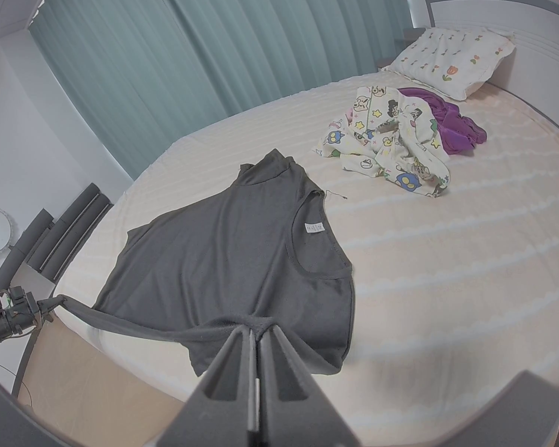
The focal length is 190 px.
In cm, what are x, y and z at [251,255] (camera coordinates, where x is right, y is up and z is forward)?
(-4.9, -5.7, 33.3)

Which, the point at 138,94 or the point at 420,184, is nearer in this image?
the point at 420,184

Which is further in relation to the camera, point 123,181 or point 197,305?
point 123,181

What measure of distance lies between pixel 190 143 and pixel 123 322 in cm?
113.9

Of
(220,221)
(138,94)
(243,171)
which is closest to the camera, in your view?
(220,221)

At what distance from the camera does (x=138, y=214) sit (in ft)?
2.116

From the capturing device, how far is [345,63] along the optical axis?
1.181m

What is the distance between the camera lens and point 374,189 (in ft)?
1.151

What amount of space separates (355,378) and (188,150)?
1218 mm

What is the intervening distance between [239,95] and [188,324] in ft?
5.536

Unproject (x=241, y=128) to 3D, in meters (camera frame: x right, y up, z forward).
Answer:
(-0.188, 0.493, 0.924)

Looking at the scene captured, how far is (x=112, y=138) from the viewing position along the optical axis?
5.542 feet

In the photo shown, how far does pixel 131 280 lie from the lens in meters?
0.379

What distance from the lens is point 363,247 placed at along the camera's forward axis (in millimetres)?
282

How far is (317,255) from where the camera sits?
0.295 metres

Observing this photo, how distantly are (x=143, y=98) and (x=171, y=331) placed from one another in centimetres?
214.2

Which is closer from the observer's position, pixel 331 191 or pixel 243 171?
pixel 331 191

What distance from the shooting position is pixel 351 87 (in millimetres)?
871

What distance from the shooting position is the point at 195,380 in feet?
0.680

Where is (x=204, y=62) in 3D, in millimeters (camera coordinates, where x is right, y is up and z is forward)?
(-553, 1300, 1192)

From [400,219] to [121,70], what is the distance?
2373 mm

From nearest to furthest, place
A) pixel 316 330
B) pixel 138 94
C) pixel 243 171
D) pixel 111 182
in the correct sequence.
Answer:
pixel 316 330
pixel 243 171
pixel 138 94
pixel 111 182

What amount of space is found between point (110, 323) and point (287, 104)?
116.6cm
